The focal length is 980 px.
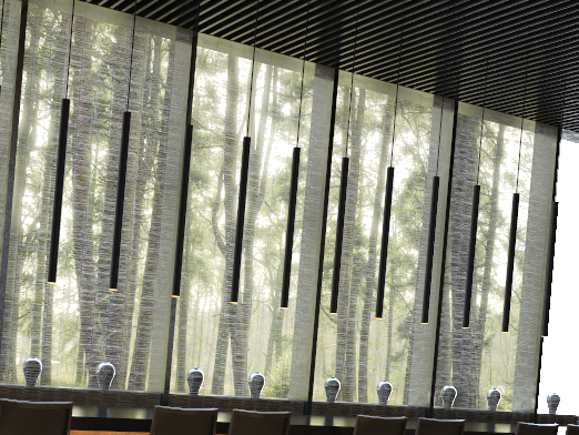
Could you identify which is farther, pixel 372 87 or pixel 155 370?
pixel 372 87

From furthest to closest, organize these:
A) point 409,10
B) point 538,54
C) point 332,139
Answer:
point 332,139, point 538,54, point 409,10

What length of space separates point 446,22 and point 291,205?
191 centimetres

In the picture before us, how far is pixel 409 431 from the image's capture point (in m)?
7.80

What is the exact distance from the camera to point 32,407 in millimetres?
5674

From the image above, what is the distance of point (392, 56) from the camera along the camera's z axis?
913cm

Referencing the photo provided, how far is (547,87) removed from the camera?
31.6ft

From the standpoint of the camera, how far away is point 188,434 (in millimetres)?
6279

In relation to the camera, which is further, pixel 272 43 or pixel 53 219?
pixel 272 43

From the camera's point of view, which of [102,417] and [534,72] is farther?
[534,72]

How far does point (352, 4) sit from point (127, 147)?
2162mm

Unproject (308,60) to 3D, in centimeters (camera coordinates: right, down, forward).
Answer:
(17, -142, 935)

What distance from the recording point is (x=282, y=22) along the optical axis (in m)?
8.38

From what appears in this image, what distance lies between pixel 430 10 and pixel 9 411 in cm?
447

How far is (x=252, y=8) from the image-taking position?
820 centimetres

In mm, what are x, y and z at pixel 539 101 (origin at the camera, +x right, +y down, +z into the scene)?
(2511, -1141, 10244)

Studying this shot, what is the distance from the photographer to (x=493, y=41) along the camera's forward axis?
8499 mm

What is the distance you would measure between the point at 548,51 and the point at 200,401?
422 centimetres

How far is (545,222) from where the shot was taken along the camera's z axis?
1103cm

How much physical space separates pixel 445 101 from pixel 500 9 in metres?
2.69

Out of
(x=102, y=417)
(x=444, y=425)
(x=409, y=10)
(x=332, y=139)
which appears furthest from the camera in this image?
(x=332, y=139)

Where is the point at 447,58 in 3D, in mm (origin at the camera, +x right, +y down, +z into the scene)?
(1386, -1378, 8993)

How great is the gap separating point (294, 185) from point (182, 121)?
4.78ft
